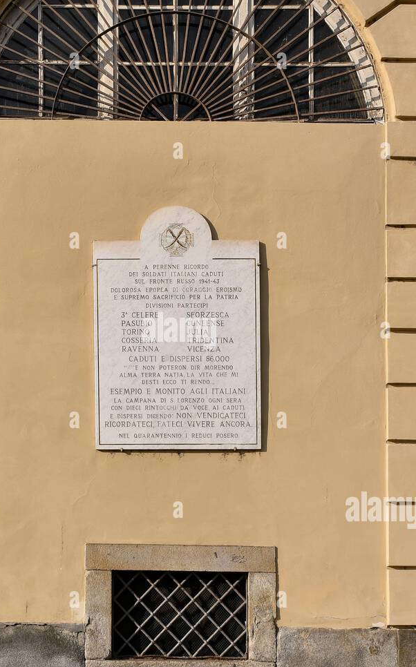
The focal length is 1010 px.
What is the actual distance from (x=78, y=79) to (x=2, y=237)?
1.55 metres

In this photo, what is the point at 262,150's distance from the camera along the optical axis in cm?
850

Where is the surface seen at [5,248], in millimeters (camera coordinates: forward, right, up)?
(8393, -1685, 706)

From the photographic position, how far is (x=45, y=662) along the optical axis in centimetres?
809

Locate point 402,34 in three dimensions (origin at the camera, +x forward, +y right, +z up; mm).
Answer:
(8557, 1622, 2499)

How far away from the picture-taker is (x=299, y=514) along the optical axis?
8.31 metres

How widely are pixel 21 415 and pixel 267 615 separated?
103 inches

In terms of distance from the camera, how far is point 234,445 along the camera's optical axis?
27.2 feet

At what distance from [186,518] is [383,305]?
2.42 metres

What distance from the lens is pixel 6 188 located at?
8416 mm

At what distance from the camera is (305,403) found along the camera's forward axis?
27.5 ft

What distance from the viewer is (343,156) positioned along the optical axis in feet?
28.0

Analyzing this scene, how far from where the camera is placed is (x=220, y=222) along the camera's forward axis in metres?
8.44

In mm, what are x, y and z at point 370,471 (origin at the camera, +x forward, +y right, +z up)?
(8363, 1340, -1147)

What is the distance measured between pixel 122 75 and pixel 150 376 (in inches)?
104

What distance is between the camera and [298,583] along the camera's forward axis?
8.26m

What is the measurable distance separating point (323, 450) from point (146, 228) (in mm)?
2348

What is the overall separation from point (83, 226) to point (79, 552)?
2.71m
